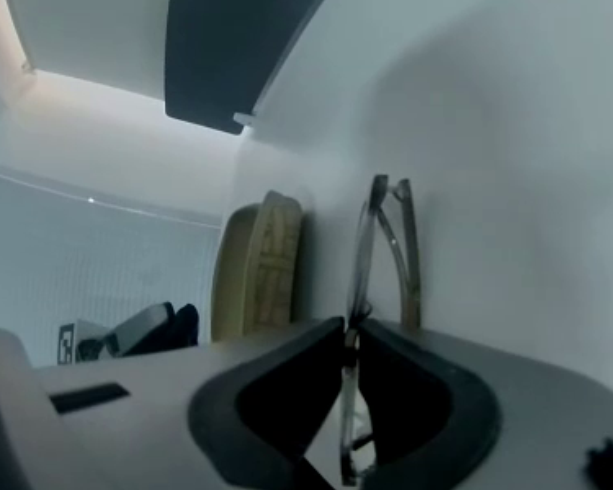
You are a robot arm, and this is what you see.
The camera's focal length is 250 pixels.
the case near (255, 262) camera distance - 0.169 m
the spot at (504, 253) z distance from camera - 0.074 m
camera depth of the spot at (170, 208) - 0.875 m
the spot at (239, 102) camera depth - 0.577 m
